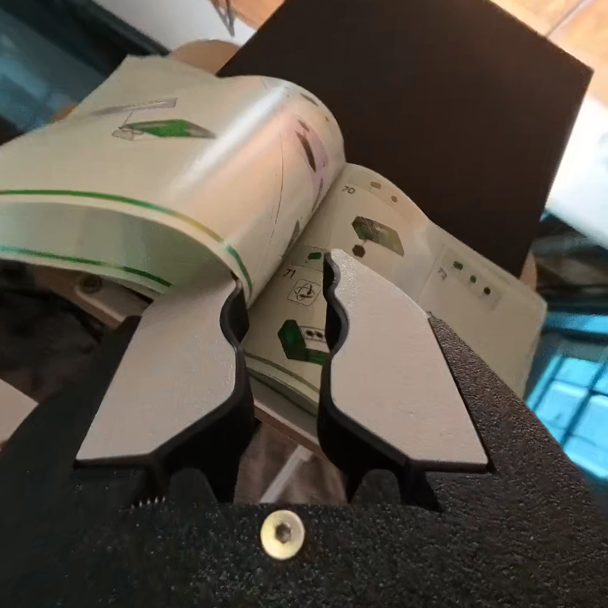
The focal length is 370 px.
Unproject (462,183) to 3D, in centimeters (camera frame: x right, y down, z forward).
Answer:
(12.9, -10.2, 30.4)

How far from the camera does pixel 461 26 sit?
346 millimetres

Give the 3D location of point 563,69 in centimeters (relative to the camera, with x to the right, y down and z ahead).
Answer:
(26.2, -24.1, 37.1)

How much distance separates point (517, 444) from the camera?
0.225ft

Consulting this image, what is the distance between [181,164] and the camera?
0.380 feet

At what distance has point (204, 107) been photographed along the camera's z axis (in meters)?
0.146

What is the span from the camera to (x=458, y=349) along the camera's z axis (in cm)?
8.7

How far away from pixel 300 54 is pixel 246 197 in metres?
0.237

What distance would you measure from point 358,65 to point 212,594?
356 mm

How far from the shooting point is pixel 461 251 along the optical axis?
0.286m

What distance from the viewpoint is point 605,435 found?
15.840 ft

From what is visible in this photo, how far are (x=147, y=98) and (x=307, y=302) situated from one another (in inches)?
6.42

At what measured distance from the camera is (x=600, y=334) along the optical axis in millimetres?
4787

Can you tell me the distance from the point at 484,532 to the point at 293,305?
0.165m

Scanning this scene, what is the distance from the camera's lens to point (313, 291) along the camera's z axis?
217 millimetres

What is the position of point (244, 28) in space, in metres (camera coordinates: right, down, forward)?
(-0.613, -2.839, 3.549)
